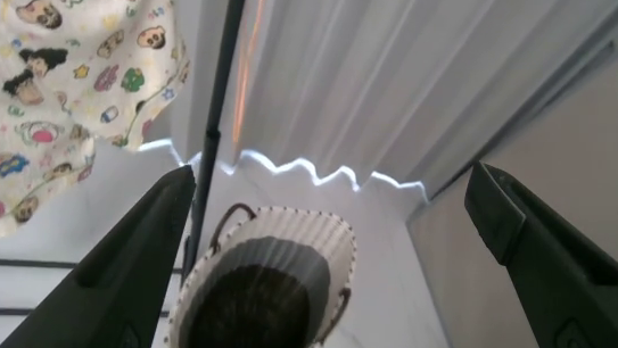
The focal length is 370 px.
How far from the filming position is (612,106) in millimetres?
1045

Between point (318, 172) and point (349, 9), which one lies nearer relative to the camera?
point (349, 9)

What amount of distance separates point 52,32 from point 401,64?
1009mm

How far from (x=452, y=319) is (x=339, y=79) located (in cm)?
98.1

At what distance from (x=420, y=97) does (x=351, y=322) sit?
0.84 metres

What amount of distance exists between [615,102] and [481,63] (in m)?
0.39

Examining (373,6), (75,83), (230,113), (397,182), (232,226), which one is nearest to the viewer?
(75,83)

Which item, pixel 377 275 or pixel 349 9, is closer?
pixel 349 9

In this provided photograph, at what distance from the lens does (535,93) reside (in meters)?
1.35

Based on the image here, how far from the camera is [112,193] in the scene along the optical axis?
1270 millimetres

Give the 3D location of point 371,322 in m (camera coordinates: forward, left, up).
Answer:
(1.302, -0.221, -0.530)

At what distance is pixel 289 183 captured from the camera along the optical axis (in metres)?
1.56

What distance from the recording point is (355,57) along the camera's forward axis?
1205mm

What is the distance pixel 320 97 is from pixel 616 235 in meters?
0.96

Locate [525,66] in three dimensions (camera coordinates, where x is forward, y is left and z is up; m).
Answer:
(1.271, -0.740, 0.369)

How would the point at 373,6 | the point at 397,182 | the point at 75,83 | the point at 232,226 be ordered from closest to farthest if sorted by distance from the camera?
1. the point at 75,83
2. the point at 232,226
3. the point at 373,6
4. the point at 397,182

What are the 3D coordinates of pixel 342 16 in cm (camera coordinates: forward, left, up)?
(109.3, -9.5, 46.6)

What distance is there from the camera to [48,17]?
0.46 m

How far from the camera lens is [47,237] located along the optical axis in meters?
1.11

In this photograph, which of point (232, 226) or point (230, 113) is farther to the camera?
point (230, 113)

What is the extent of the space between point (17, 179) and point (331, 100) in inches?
39.05

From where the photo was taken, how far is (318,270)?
109.5 cm

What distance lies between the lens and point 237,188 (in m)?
1.46
